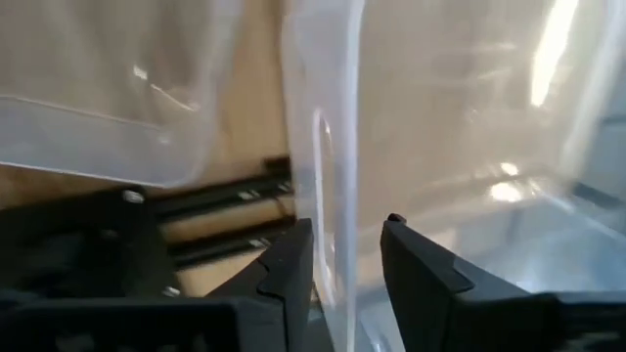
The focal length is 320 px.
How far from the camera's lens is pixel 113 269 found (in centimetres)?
25.9

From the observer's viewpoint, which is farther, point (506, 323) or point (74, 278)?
point (74, 278)

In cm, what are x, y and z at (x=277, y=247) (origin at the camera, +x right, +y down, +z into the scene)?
(-1.0, 1.8, 8.1)

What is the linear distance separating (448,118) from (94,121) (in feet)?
1.11

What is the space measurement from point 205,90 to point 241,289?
232 mm

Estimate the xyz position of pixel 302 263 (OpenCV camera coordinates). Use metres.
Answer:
(-0.004, 0.021, 0.076)

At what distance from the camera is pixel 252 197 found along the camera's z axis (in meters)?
0.30

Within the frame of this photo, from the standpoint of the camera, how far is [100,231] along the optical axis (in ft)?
0.81

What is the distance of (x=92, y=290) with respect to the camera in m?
0.21

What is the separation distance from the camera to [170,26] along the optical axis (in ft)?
0.76

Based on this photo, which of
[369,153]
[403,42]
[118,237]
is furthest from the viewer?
[369,153]

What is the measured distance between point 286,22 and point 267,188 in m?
0.15

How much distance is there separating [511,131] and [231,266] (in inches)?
14.56

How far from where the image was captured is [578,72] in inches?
15.17

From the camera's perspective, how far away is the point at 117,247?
26.2 centimetres

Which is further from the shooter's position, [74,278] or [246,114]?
[246,114]

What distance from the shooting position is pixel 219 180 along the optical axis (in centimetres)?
29.7

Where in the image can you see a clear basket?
(333, 147)
